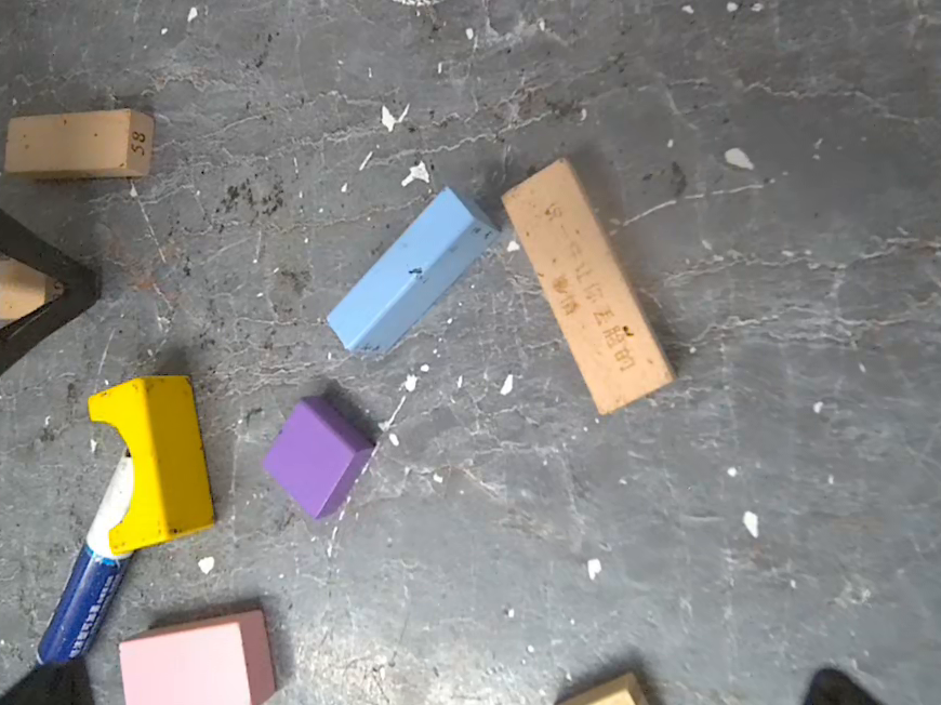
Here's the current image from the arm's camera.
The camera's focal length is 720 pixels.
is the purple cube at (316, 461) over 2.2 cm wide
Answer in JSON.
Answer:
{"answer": true}
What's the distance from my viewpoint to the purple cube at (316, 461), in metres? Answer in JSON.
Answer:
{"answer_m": 0.259}
